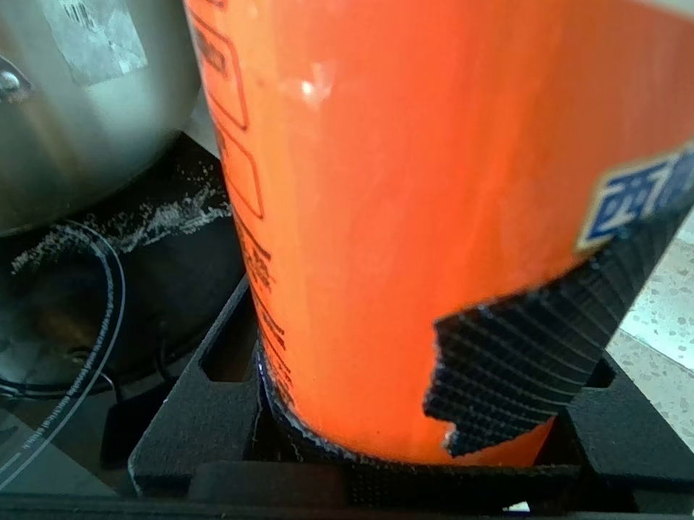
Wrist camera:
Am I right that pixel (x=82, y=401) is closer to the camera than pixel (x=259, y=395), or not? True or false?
False

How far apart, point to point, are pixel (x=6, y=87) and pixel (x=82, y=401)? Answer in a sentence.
It comes to 13.0 centimetres.

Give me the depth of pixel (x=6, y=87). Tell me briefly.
19.0 centimetres, roughly.

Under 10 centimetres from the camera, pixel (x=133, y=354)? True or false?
False

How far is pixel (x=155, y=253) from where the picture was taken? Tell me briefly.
Estimated at 22.1 centimetres.

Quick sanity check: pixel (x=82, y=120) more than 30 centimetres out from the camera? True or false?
False

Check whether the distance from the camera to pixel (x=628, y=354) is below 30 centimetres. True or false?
True

